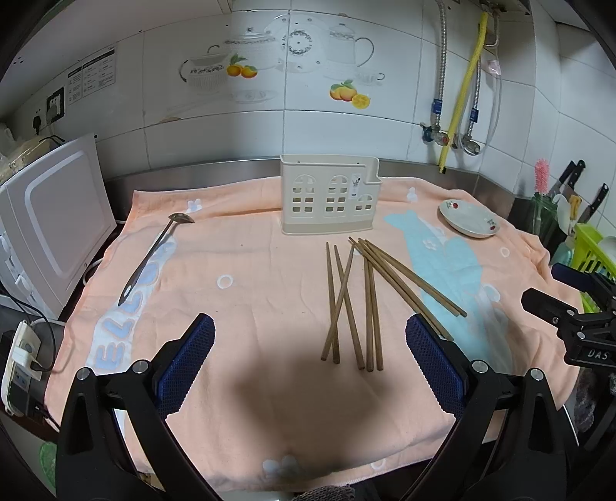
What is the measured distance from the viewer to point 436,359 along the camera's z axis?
74mm

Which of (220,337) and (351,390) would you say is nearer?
(351,390)

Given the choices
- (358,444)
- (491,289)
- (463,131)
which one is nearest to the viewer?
(358,444)

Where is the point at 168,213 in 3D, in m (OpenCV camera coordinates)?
(-0.331, -0.083, 0.477)

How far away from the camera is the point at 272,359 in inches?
9.73

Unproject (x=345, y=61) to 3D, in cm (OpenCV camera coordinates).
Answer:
(7.7, -41.4, 39.8)

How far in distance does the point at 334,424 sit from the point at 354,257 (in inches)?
10.97

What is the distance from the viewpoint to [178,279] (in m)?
0.327

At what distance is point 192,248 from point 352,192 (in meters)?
0.308

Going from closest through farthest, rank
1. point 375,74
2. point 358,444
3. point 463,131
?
point 358,444
point 375,74
point 463,131

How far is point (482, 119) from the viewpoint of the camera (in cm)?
51.2

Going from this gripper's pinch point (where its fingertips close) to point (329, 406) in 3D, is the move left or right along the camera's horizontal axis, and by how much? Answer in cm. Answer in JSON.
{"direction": "right", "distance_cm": 2.0}

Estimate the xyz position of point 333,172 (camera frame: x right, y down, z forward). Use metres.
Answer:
(0.040, -0.132, 0.391)

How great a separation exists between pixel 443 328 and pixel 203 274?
368mm

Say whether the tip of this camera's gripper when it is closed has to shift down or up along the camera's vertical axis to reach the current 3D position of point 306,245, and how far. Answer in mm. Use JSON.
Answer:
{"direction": "up", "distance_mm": 42}

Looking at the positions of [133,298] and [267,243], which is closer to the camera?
[133,298]

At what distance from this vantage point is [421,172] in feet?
1.891

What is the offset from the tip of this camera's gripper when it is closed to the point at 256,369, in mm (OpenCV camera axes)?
(-60, 99, 104)

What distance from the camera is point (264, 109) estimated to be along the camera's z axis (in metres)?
0.440

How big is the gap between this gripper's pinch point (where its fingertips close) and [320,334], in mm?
166

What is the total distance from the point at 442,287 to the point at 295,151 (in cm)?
41.9

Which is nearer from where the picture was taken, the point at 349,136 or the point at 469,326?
the point at 469,326

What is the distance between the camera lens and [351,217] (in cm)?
46.0

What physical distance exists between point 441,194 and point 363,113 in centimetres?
31.8

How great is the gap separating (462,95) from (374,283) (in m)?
0.550

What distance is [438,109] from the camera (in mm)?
461

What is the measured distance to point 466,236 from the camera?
1.626 ft
